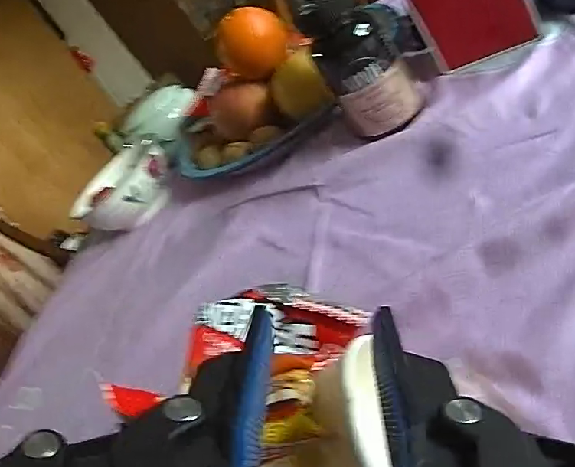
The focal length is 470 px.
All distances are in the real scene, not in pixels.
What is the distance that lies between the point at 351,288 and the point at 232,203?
19.2cm

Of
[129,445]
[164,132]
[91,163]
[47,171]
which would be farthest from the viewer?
[91,163]

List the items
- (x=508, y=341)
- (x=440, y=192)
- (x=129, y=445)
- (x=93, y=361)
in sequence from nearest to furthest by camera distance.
(x=129, y=445)
(x=508, y=341)
(x=440, y=192)
(x=93, y=361)

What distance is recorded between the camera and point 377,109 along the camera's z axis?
347 millimetres

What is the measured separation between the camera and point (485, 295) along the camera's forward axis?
0.20 meters

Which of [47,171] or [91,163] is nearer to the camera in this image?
[47,171]

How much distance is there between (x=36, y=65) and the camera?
210.9 cm

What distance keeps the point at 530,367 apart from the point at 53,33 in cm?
277.5

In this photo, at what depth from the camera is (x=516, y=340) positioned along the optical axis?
0.582 ft

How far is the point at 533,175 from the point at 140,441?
23.8 cm

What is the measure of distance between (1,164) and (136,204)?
1.73 meters

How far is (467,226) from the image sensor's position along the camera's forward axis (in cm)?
24.2

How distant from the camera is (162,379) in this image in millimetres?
310

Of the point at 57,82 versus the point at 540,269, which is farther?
the point at 57,82

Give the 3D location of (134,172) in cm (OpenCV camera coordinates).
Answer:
(-17.9, -6.9, 52.8)

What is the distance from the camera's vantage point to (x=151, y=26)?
221.8 cm

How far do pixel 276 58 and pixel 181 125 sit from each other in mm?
232

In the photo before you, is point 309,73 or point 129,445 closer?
point 129,445

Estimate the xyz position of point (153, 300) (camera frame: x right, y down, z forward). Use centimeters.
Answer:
(-11.8, 5.9, 40.1)

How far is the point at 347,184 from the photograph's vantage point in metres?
0.34

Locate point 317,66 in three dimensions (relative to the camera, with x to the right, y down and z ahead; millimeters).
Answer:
(22, -129, 347)

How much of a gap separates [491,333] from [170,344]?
0.762 ft

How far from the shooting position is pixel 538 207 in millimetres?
211
